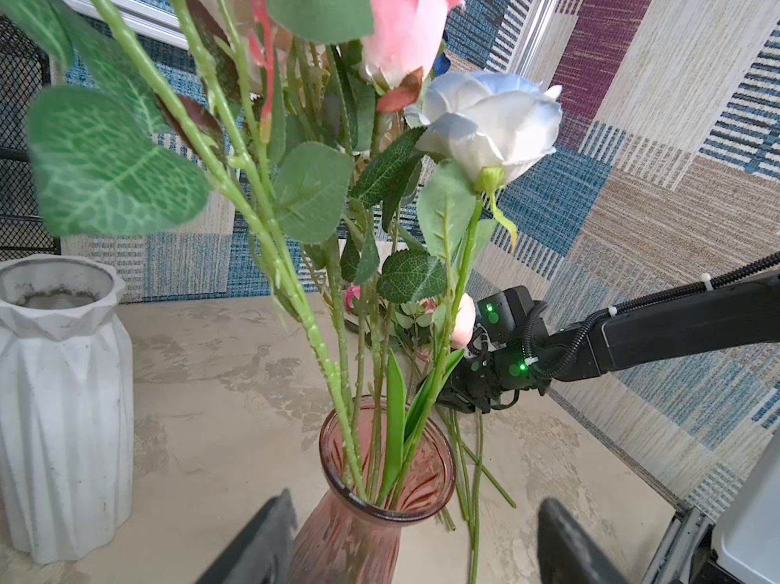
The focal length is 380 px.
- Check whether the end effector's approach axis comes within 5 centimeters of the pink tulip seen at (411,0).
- no
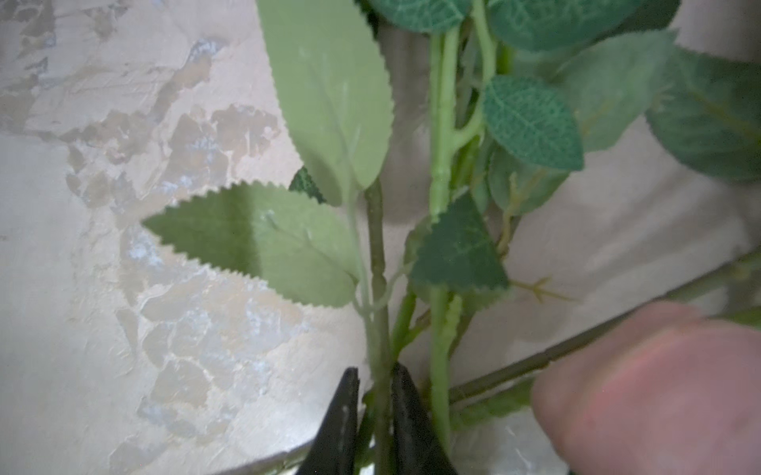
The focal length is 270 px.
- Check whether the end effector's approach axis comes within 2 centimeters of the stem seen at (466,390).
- no
